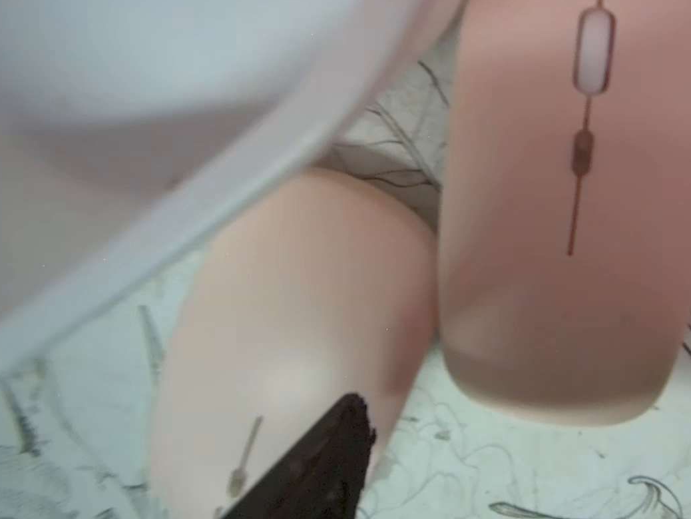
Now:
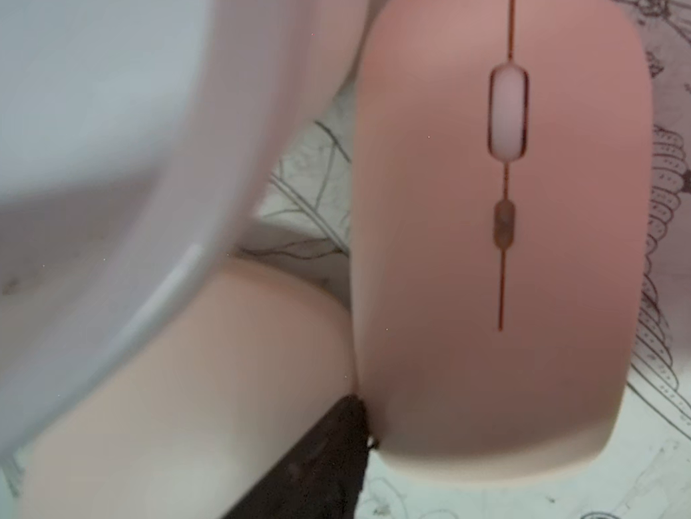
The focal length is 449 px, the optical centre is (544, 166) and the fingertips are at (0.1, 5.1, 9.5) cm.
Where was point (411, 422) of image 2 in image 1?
[479, 345]
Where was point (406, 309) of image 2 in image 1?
[486, 229]
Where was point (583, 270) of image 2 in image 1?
[652, 209]
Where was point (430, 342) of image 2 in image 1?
[504, 262]
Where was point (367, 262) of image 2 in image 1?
[457, 182]
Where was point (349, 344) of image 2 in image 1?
[434, 261]
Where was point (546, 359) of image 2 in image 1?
[609, 292]
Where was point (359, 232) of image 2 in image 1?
[452, 155]
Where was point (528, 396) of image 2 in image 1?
[590, 326]
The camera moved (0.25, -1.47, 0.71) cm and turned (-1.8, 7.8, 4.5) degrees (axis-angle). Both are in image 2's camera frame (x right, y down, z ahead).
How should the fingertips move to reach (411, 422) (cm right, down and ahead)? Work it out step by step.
In image 1: (479, 345)
Lens distortion: small
Without the rotation = (479, 345) rotated by (1.8, -7.8, -4.5) degrees = (430, 340)
Parallax in y = 340 - 422 = -82 px
Pixels from centre = 340 - 166 = 174 px
Depth = (focal length * move down - pixels from centre * move ahead) / parallax = (449 * (-1.47) - 174 * 0.71) / (-82) = (-660.03 - 123.54) / (-82) = -783.57 / (-82) = 9.6 cm
Right of the camera ~ -2.8 cm
Down from the camera ~ 5.1 cm
Offset = (right, down, depth) - fingertips = (-2.8, 5.1, 9.6) - (0.1, 5.1, 9.5) = (-2.9, 0.0, 0.1) cm
Between the fingers? maybe
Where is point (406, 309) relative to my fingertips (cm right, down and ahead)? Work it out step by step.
In image 1: (486, 229)
Lens distortion: small
Without the rotation = (486, 229) rotated by (1.8, -7.8, -4.5) degrees = (428, 223)
Parallax in y = 223 - 309 = -86 px
Pixels from centre = 223 - 166 = 57 px
Depth = (focal length * move down - pixels from centre * move ahead) / parallax = (449 * (-1.47) - 57 * 0.71) / (-86) = (-660.03 - 40.47) / (-86) = -700.5 / (-86) = 8.1 cm
Right of the camera ~ -2.5 cm
Down from the camera ~ 2.4 cm
Offset = (right, down, depth) - fingertips = (-2.5, 2.4, 8.1) - (0.1, 5.1, 9.5) = (-2.6, -2.7, -1.4) cm
Between the fingers? no
